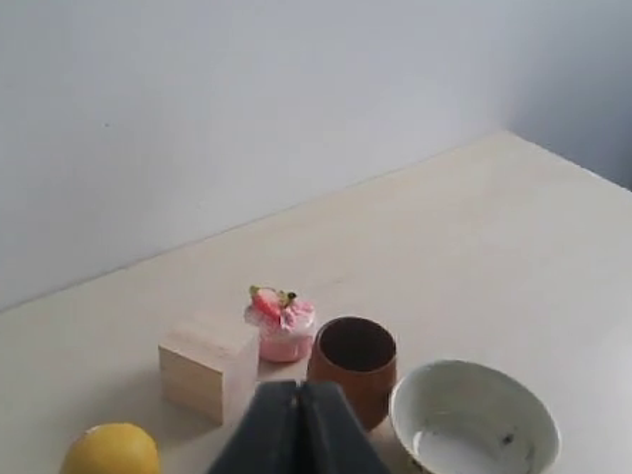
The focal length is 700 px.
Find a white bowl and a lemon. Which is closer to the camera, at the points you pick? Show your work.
White bowl: pixel (478, 434), depth ≈ 57.9 cm
Lemon: pixel (111, 464), depth ≈ 48.0 cm
Comparison: 48.0 < 57.9
Closer to the camera: lemon
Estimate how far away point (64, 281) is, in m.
0.70
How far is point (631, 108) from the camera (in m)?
1.30
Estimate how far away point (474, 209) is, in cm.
88.4
